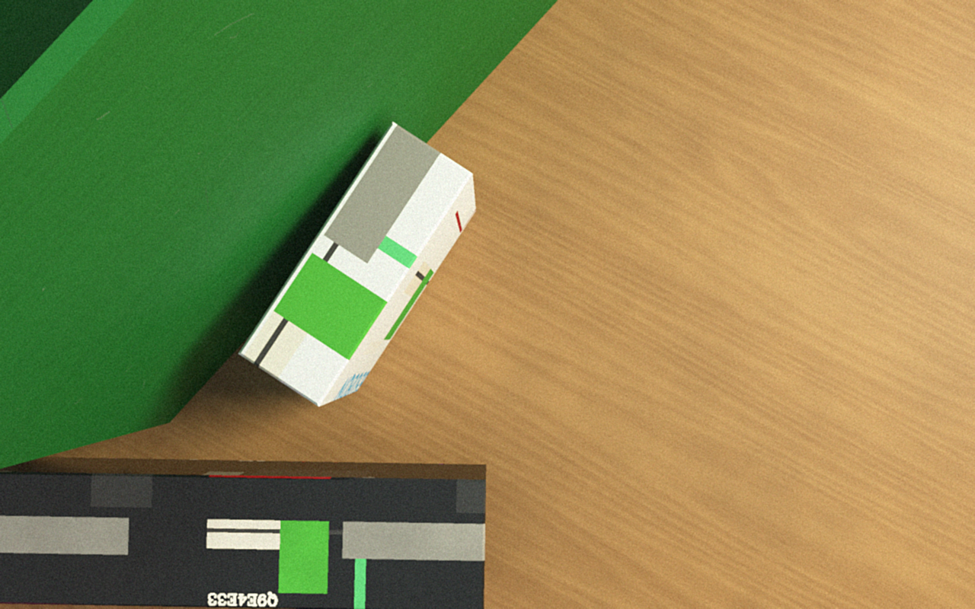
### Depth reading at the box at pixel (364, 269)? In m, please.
0.26 m

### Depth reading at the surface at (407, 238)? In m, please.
0.26 m

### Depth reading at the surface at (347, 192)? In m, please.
0.26 m

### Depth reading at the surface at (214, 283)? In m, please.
0.25 m

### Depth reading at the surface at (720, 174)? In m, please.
0.34 m

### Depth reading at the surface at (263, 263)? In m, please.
0.28 m

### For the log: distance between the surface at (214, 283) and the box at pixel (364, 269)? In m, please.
0.04 m

